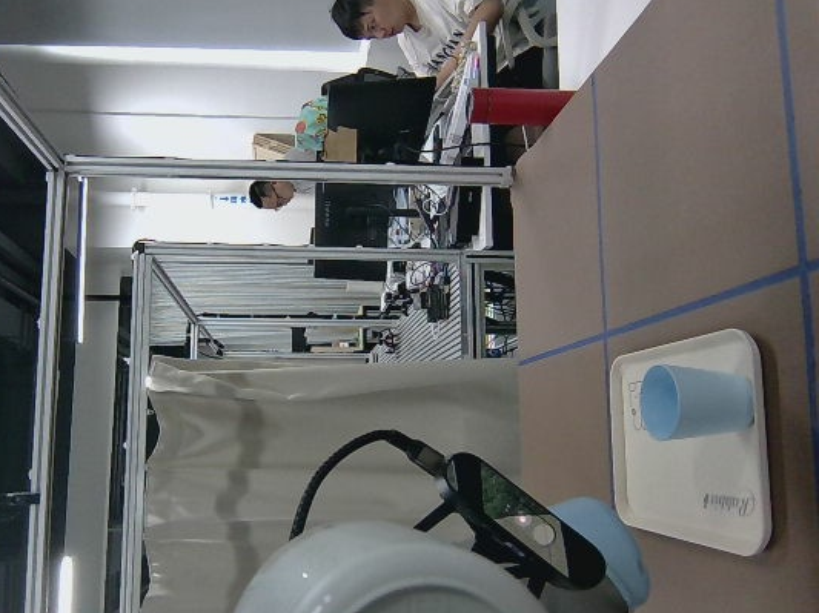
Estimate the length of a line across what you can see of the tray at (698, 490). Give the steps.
Real span ~ 22.3 cm
Edges: (683, 341), (695, 543)
Span in the image = sqrt((695 - 683)**2 + (543 - 341)**2) = 202 px
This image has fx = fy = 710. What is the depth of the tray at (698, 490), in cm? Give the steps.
Depth = focal length * real span / span in the image = 710 * 22.3 / 202 = 78.4 cm
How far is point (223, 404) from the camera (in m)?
1.963
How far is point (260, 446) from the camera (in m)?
1.970
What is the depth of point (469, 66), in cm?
217.3
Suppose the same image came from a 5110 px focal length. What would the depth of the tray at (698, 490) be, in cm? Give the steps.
Depth = focal length * real span / span in the image = 5110 * 22.3 / 202 = 564.1 cm
